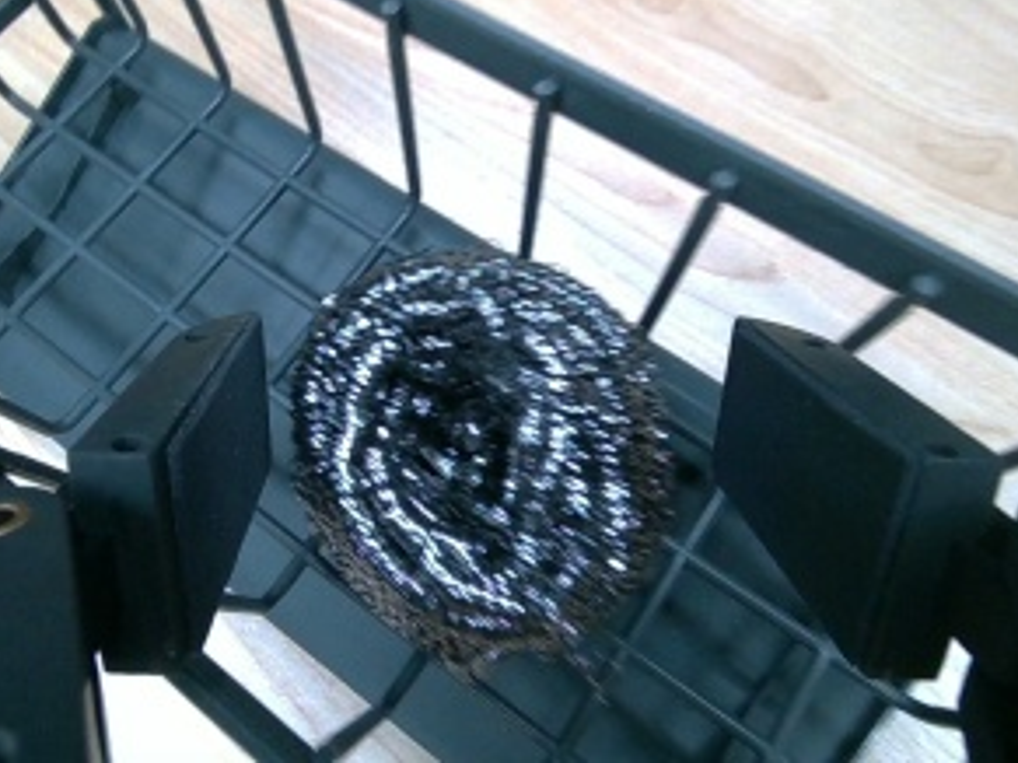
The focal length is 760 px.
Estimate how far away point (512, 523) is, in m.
0.09
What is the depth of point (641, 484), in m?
0.10
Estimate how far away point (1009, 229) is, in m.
0.20
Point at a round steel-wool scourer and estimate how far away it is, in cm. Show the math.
Location: (481, 446)
Opposite edges: (438, 258), (528, 647)
Span in pixels = √((528 - 438)² + (647 - 258)²) = 399 px
Physical span ≈ 5.0 cm
Distance from the camera = focal length · physical span / span in pixels = 760 · 5.0 / 399 = 9.5 cm
